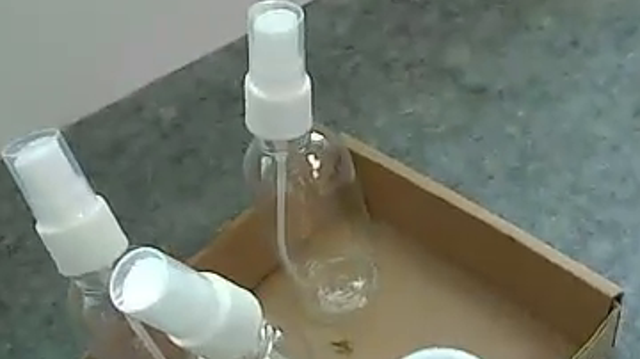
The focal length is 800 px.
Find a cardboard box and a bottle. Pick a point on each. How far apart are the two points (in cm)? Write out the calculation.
Cardboard box: at (473, 285), depth ≈ 33.0 cm
Bottle: at (299, 173), depth ≈ 29.8 cm
Difference across the image ≈ 7.9 cm
Depth difference = 33.0 − 29.8 = 3.2 cm
Total distance = √(difference across the image² + depth difference²) = √(7.9² + 3.2²) = 8.5 cm
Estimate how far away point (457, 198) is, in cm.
31.5
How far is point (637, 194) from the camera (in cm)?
34.2
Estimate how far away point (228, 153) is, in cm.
38.7
